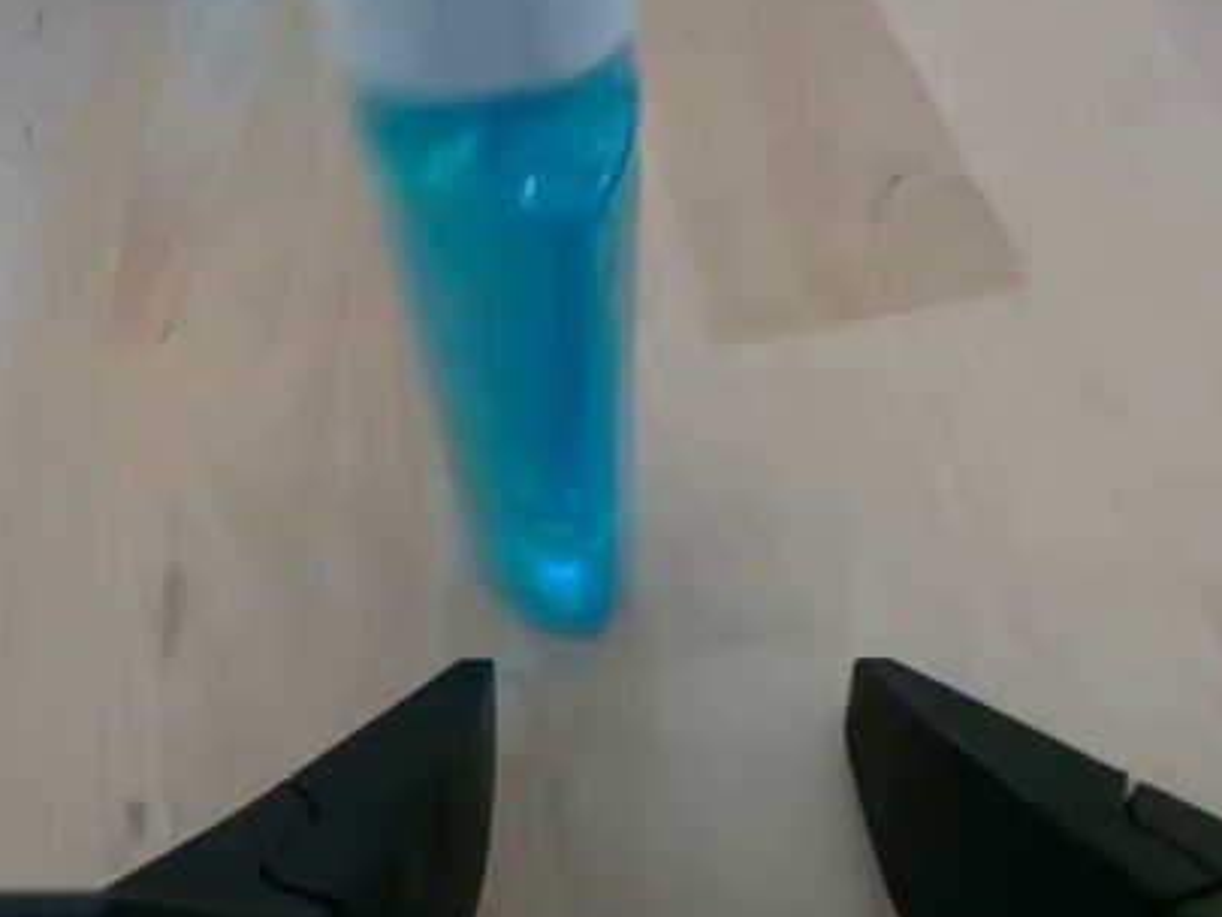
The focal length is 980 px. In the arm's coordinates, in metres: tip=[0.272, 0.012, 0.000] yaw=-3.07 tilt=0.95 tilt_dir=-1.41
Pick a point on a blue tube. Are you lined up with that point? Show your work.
Blue tube: at (508, 167)
Spot straight below the gripper: (674, 715)
Offset right in the image ~ -0.008 m
Offset up in the image ~ 0.017 m
Image right, in the arm's axes = (cos(yaw), sin(yaw)) = (cos(-3.07), sin(-3.07)) = (-0.997, -0.072)
Image up, in the arm's axes = (-sin(yaw), cos(yaw)) = (0.072, -0.997)
Move = offset right * image right + offset up * image up = -0.008 * (-0.997, -0.072) + 0.017 * (0.072, -0.997) = (0.009, -0.016) m
Target = tip + move = (0.272, 0.012) + (0.009, -0.016) = (0.281, -0.004) m
Length of the move = sqrt(0.009**2 + (-0.016)**2) = 0.018 m
Lined up (within 0.02 m)? 0.018 < 0.02, so yes
